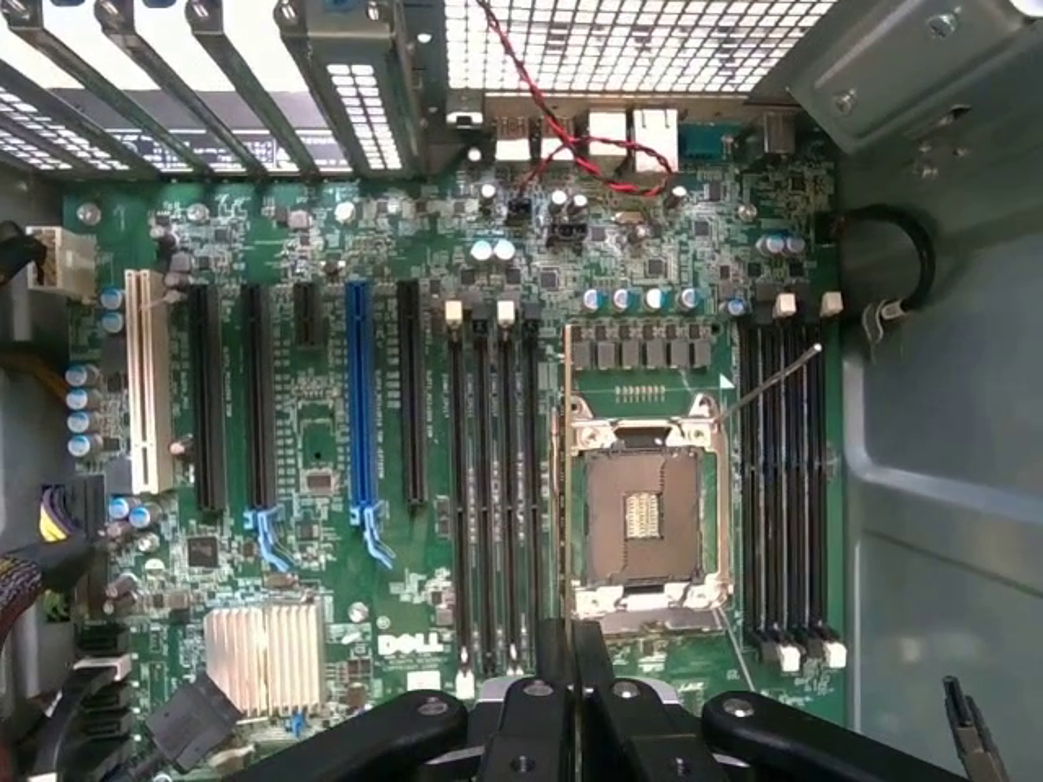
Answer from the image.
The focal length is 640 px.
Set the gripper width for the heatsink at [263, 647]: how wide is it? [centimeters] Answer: 4.6 centimeters
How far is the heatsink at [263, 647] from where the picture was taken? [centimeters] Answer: 26.1 centimeters
